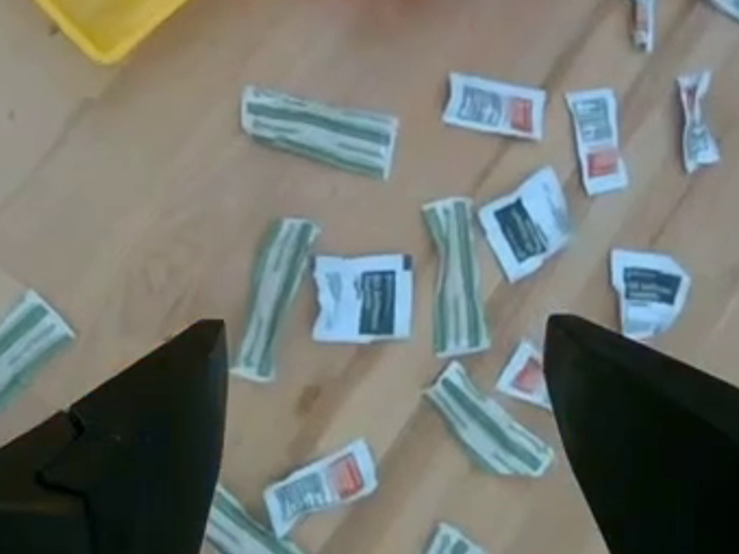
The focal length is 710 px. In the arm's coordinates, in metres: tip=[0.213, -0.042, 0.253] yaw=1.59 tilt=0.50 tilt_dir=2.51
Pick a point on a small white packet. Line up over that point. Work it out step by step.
Small white packet: pixel (337, 481)
Going straight down, the gripper lands at: (178, 280)
Gap right in the image ≈ 0.082 m
Gap up in the image ≈ -0.108 m
Image right, in the arm's axes = (cos(yaw), sin(yaw)) = (cos(1.59), sin(1.59)) = (-0.019, 1.000)
Image up, in the arm's axes = (-sin(yaw), cos(yaw)) = (-1.000, -0.019)
Move = gap right · image right + gap up · image up = 0.082 · (-0.019, 1.000) + (-0.108) · (-1.000, -0.019) = (0.106, 0.084) m
Goal = tip + move = (0.213, -0.042) + (0.106, 0.084) = (0.319, 0.042) m
Distance to move = √(0.106² + 0.084²) = 0.135 m
Lined up to begin with (within 0.02 m)? 0.135 ≥ 0.02, so no
